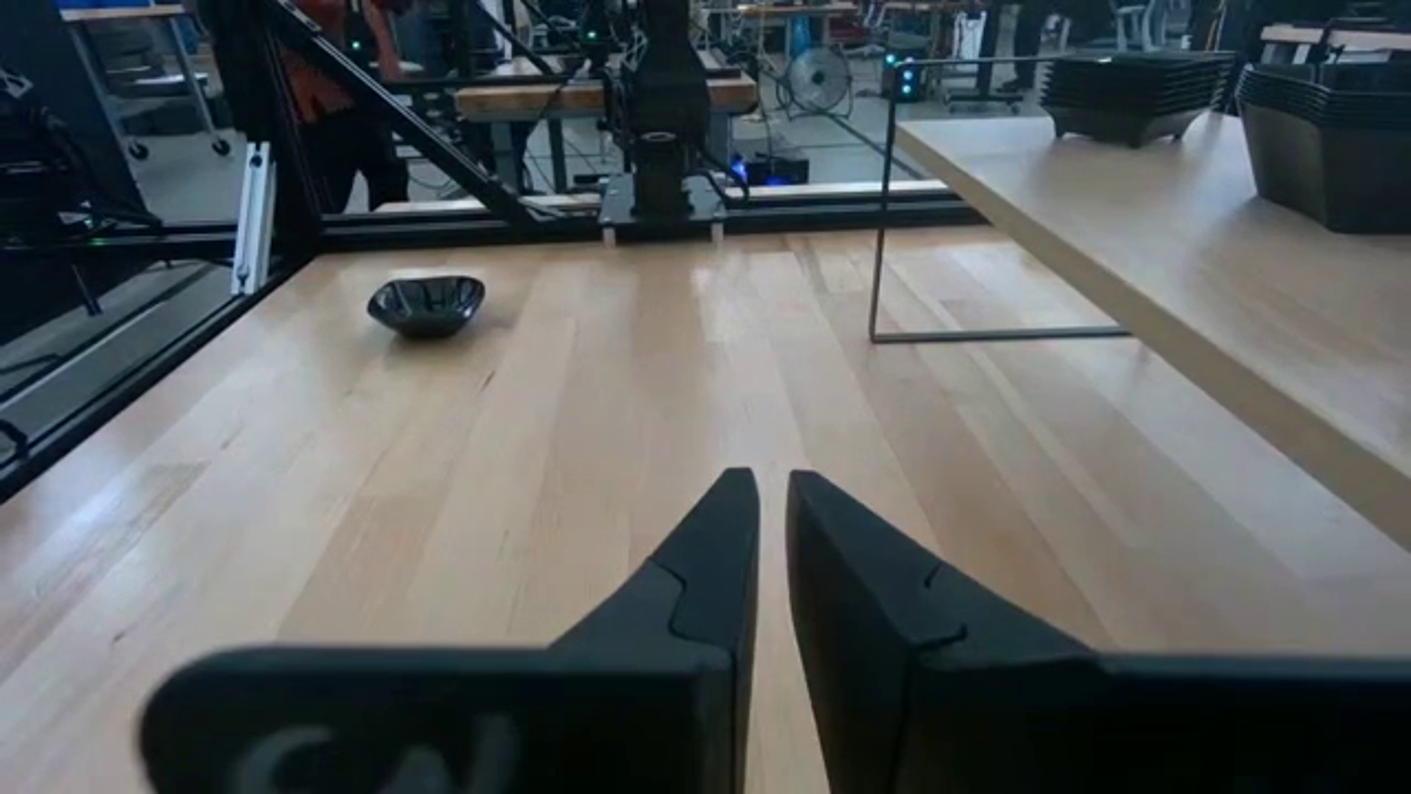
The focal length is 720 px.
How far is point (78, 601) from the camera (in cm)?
32.3
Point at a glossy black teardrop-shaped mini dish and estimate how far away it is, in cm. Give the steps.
Location: (424, 307)
Opposite edges: (369, 307), (477, 307)
Span in pixels = 477 − 369 = 108 px
Physical span ≈ 8.3 cm
Depth = focal length × physical span ÷ span in pixels = 720 × 8.3 ÷ 108 = 55.3 cm
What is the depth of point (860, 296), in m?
0.600
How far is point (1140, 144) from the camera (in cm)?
47.2
